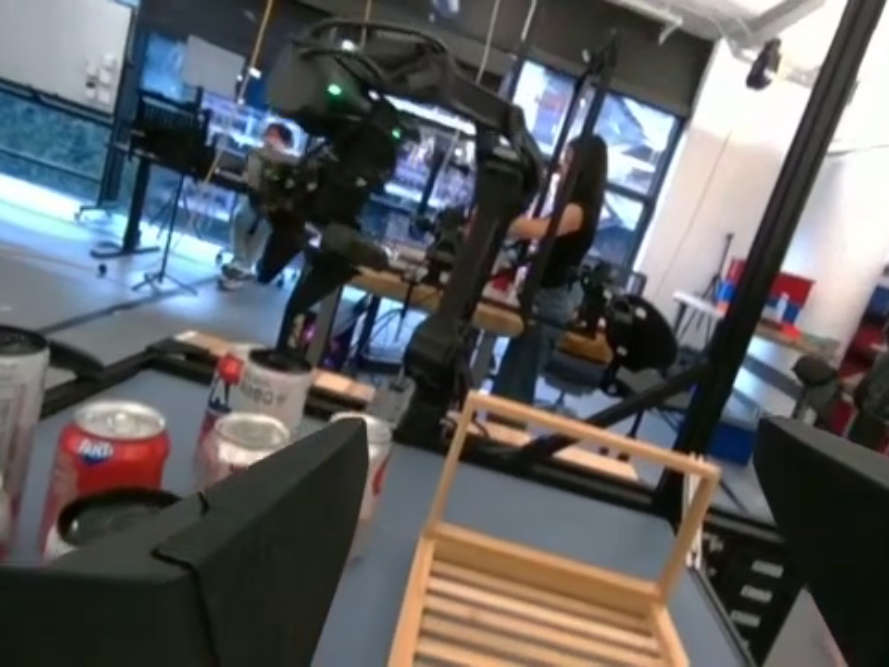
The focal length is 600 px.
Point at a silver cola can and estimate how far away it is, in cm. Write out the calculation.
Location: (247, 436)
Edges: (202, 458), (278, 420)
Size in the image = √((278 - 202)² + (458 - 420)²) = 85 px
Actual size ≈ 5.9 cm
Distance = focal length × actual size / size in the image = 600 × 5.9 / 85 = 41.6 cm
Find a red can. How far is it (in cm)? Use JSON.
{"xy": [115, 443], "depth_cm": 37.2}
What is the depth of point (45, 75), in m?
3.75
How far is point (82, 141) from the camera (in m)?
3.86
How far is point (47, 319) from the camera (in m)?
2.65
